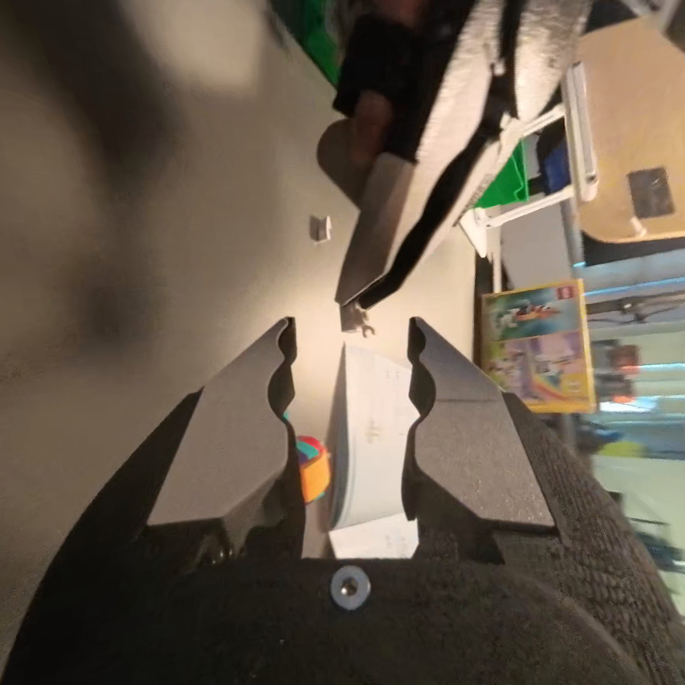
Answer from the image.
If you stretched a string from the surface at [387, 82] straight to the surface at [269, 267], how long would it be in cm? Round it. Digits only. 11
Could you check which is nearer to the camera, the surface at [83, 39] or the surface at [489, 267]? surface at [83, 39]
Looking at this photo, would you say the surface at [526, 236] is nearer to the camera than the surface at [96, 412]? No
